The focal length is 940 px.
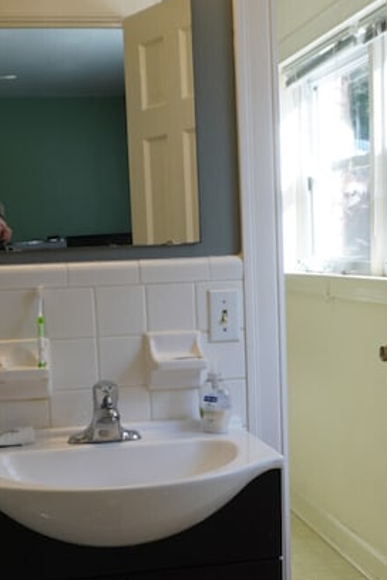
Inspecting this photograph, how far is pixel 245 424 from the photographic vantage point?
227cm

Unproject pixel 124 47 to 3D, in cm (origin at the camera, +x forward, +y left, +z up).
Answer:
(222, 16, 54)

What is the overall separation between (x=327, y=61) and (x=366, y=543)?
203cm

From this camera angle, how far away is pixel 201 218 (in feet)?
7.38

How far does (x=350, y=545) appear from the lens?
379 centimetres

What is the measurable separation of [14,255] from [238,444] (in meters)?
0.67

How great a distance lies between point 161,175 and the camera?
2.22m

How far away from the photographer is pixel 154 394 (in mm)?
2230

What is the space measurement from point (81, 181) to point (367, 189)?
189cm

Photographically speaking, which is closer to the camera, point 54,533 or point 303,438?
point 54,533

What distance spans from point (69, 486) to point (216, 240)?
2.50 feet

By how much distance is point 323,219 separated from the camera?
4.36 m

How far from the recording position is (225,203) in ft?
7.43

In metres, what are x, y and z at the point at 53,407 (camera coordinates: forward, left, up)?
(2.18, 0.33, -0.27)

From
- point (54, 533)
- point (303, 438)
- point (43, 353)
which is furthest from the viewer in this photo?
point (303, 438)

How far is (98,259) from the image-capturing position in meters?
2.21

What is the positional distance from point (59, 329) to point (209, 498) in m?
0.63

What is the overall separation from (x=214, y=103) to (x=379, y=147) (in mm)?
1559

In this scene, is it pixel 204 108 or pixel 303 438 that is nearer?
pixel 204 108

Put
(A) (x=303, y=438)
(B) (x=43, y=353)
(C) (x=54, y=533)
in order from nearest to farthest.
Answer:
1. (C) (x=54, y=533)
2. (B) (x=43, y=353)
3. (A) (x=303, y=438)

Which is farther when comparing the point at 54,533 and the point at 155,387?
the point at 155,387

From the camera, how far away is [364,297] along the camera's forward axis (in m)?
3.62

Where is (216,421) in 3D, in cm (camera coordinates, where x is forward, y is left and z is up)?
(215, -5, -30)
